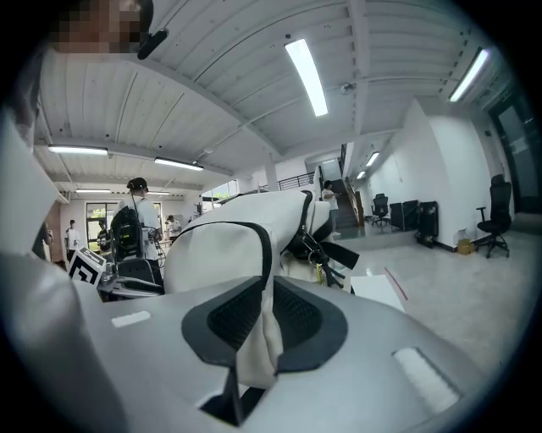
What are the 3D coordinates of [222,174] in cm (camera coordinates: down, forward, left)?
(-125.6, 376.4, 148.5)

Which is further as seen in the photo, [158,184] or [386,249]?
[158,184]

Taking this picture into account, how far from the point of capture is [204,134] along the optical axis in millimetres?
2152

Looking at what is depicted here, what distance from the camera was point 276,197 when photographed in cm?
22.3

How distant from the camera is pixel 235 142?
262.5cm

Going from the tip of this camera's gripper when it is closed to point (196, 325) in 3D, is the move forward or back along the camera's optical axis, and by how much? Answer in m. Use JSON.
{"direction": "back", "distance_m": 0.052}

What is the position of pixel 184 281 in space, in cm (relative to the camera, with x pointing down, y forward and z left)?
(10.6, 16.8, 13.6)

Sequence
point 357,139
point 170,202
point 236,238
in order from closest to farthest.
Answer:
point 236,238 < point 357,139 < point 170,202

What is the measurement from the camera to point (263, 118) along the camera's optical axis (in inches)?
80.62

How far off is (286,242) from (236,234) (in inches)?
2.62

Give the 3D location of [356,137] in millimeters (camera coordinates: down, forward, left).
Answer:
(-1807, 2374, -2014)

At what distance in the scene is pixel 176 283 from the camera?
0.172 metres

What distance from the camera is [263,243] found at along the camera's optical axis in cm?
14.1

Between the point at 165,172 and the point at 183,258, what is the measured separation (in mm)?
4367

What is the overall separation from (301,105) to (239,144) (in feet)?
5.265

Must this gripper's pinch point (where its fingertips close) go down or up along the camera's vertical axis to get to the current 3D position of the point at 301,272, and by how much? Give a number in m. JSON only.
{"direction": "down", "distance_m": 0.029}

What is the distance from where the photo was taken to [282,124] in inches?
89.64

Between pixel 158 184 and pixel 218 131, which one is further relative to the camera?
pixel 158 184

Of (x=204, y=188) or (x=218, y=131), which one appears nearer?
(x=218, y=131)

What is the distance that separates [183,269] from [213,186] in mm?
4598

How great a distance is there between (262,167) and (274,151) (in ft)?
2.477

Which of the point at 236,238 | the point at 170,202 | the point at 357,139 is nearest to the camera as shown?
the point at 236,238

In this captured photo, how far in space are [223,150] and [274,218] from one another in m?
3.300

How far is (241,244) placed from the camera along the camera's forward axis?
0.152m

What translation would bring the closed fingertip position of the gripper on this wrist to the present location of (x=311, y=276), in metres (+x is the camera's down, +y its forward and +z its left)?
(0.031, 0.051, -0.063)

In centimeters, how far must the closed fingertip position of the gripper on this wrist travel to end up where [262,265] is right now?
2.3

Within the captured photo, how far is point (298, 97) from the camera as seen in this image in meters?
1.581
